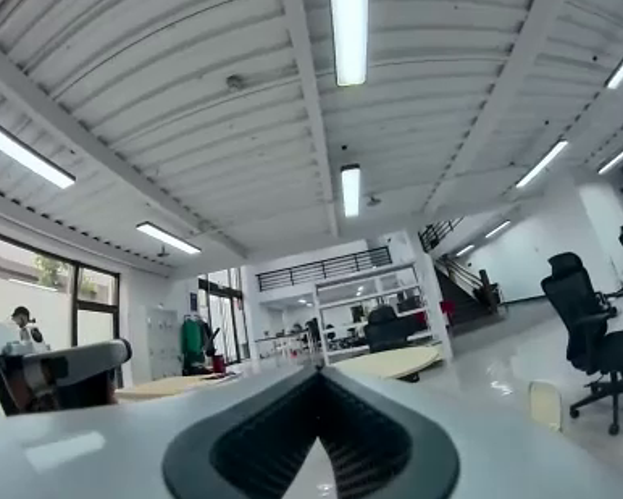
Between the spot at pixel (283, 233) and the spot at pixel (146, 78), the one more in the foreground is the spot at pixel (146, 78).
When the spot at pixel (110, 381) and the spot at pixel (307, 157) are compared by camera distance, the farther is the spot at pixel (307, 157).
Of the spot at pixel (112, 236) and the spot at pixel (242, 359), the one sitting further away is the spot at pixel (242, 359).
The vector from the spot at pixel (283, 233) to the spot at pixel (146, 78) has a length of 336 cm.
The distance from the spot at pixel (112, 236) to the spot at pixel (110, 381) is 440 cm.
